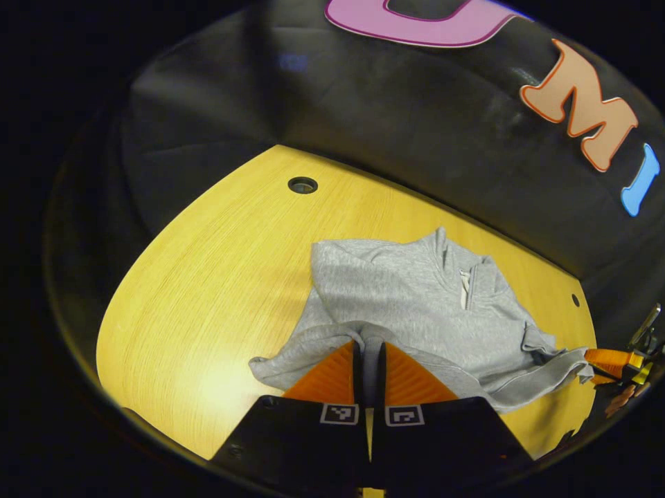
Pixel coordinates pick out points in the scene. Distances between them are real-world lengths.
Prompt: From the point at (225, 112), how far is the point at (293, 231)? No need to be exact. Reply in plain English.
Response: Estimated: 12in.

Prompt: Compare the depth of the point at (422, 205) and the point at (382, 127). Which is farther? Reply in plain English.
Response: The point at (422, 205) is farther.

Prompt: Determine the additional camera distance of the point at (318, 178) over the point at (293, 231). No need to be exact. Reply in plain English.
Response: 4in farther.

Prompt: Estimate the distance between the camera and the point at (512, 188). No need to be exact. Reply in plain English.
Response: Close to 12in.

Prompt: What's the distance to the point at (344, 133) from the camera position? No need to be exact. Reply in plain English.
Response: 14in.

